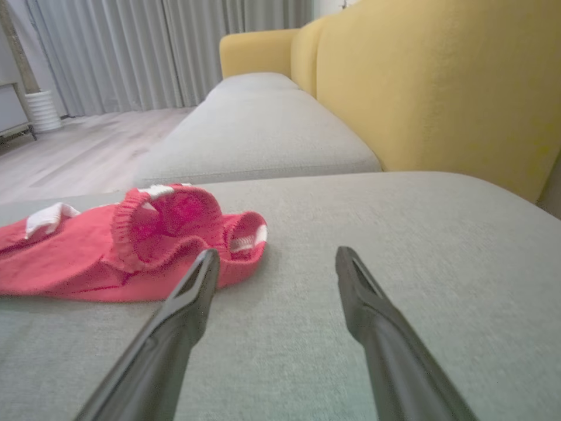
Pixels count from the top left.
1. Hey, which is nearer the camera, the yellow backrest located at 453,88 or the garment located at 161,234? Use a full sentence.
Of the yellow backrest located at 453,88 and the garment located at 161,234, the shallower in depth is the garment.
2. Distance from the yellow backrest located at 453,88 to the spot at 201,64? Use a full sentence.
The direct distance between the spot at 201,64 and the yellow backrest located at 453,88 works out to 345.3cm.
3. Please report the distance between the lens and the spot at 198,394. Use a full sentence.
Along the camera's viewing axis, the spot at 198,394 is 15.5cm out.
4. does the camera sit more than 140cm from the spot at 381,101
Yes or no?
No.
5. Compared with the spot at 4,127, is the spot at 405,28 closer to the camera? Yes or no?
Yes.
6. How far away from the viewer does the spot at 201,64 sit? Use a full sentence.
In camera coordinates, the spot at 201,64 has a depth of 338.6cm.
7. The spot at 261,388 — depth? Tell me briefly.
The depth of the spot at 261,388 is 15.8cm.
